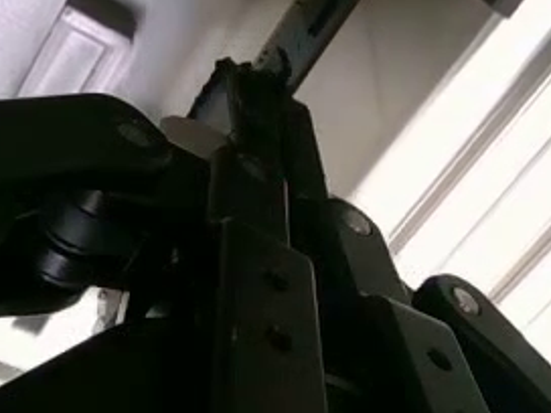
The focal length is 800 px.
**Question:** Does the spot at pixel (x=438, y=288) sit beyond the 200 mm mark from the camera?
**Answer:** No.

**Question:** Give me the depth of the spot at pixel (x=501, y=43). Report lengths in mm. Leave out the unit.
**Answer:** 208

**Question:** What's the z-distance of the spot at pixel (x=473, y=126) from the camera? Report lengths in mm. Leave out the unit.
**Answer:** 221

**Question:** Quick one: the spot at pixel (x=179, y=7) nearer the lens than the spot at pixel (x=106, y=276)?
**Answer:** No.

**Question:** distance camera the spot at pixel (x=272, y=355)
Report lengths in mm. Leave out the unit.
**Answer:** 80

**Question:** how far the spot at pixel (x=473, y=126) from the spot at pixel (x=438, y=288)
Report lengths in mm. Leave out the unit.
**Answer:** 114

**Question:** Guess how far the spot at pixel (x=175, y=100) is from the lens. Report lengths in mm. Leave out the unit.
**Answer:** 198

